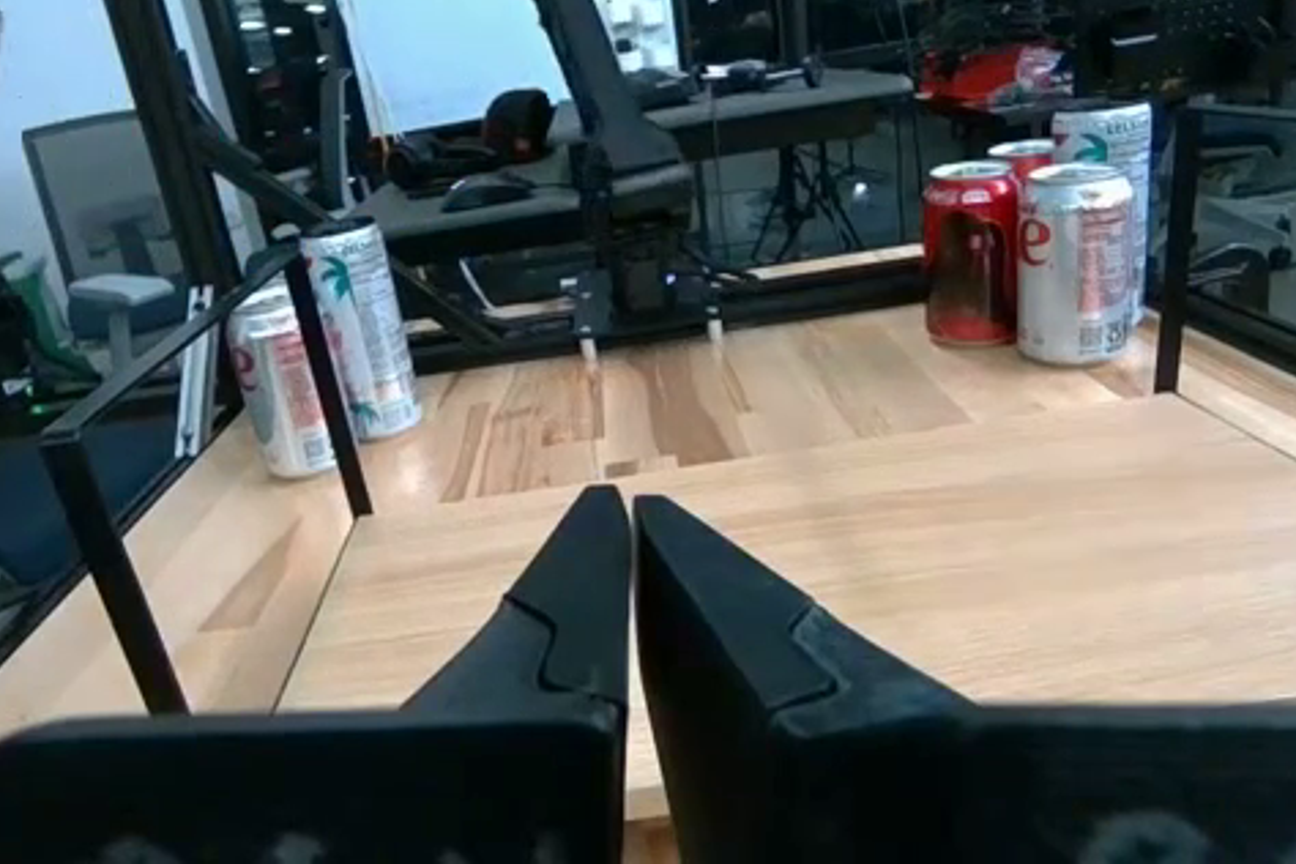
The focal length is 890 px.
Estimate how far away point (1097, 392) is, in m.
0.54
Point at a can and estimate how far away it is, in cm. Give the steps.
Position in the image: (1078, 304)
Edge pixels: (1077, 165), (1077, 365)
Size in pixels = 365 - 165 = 200 px
Physical size ≈ 12.6 cm
Depth = focal length * physical size / size in pixels = 890 * 12.6 / 200 = 56.1 cm
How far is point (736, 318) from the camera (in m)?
0.76
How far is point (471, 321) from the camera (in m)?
0.77
